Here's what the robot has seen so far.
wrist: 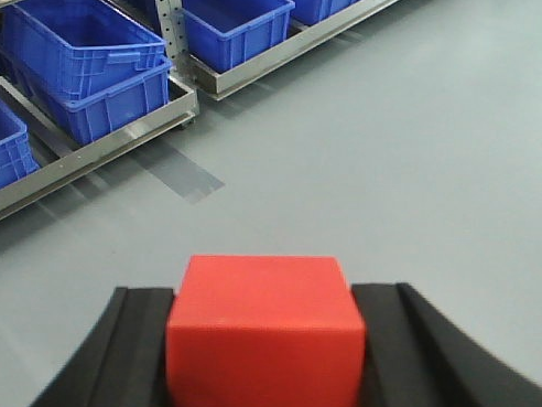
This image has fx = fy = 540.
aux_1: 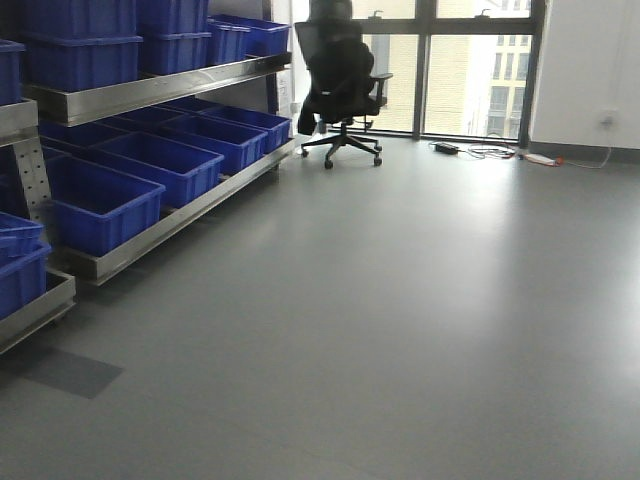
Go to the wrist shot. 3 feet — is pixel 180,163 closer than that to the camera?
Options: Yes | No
No
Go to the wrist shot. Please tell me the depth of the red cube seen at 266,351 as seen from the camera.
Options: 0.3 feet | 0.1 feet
0.3 feet
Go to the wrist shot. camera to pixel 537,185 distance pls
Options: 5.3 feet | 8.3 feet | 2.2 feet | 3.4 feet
5.3 feet
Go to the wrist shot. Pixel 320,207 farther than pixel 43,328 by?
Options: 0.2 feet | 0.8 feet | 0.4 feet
0.8 feet
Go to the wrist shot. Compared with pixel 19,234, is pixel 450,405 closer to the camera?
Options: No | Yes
Yes
